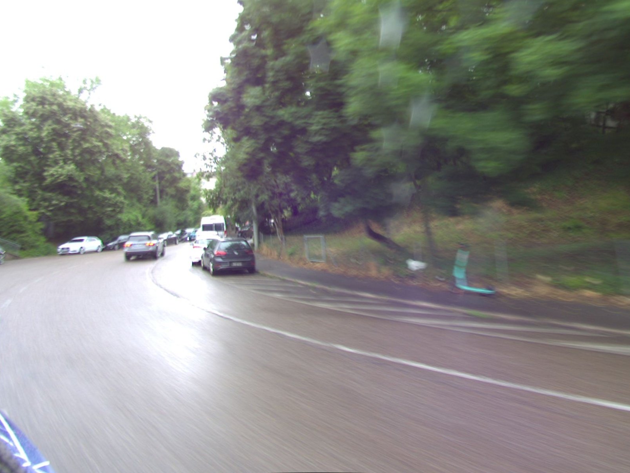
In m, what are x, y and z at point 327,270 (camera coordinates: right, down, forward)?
(0.49, 1.25, 14.85)

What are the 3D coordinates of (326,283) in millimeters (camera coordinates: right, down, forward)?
(390, 1492, 12880)

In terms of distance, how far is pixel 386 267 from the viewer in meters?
12.4

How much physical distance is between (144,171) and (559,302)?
192 ft

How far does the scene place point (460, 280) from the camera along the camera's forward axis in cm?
947

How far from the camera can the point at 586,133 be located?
893 centimetres

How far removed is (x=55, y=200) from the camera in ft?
118

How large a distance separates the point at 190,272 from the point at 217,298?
28.6ft

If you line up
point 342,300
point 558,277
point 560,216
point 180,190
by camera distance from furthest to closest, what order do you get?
1. point 180,190
2. point 560,216
3. point 342,300
4. point 558,277

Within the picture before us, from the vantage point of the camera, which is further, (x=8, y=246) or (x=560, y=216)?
(x=8, y=246)

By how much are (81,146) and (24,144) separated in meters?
4.63

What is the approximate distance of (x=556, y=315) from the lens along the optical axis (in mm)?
7247

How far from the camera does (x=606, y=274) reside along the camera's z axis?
345 inches

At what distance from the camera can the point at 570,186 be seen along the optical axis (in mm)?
19069

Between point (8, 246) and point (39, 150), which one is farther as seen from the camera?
point (39, 150)

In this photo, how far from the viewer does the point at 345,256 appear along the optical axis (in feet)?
51.6

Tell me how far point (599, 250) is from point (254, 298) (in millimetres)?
9827

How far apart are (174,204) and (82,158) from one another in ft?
67.7

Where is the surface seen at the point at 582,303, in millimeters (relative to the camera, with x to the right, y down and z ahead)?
(5402, 1307, 7843)

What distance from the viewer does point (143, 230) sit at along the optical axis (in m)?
52.1

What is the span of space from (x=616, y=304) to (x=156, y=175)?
58951mm

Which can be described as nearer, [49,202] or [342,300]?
[342,300]

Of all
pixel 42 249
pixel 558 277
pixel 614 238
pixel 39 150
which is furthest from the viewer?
pixel 39 150
